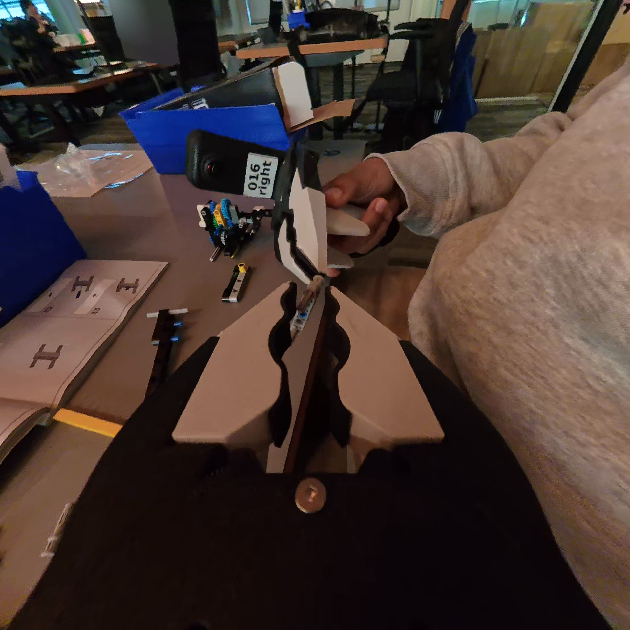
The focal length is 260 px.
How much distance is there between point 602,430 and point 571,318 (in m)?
0.05

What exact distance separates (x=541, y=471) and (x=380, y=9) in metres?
6.94

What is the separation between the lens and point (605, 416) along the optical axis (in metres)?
0.11

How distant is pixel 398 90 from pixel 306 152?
6.758ft

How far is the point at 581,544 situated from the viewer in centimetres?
11.3

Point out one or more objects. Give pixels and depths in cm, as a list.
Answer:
- table [143, 211]: 43.1 cm
- open instruction booklet [68, 327]: 26.5 cm
- partial build [228, 226]: 32.4 cm
- yellow connector [242, 268]: 29.2 cm
- grey axle [312, 288]: 14.8 cm
- black beam [163, 341]: 23.4 cm

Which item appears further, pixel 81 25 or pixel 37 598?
pixel 81 25

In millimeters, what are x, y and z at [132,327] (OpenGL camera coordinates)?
(-183, -13, -264)

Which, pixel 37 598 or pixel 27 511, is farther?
pixel 27 511

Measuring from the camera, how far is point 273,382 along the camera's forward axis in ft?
0.26

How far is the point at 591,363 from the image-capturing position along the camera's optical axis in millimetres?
115

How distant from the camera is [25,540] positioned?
0.16 meters

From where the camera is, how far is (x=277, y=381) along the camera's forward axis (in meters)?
0.08

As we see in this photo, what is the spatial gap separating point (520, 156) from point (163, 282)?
1.320 ft

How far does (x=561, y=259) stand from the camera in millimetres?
126

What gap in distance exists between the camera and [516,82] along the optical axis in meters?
3.23

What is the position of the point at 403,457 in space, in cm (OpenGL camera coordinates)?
(2.1, -3.3, -6.2)

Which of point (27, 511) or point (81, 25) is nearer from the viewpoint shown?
point (27, 511)
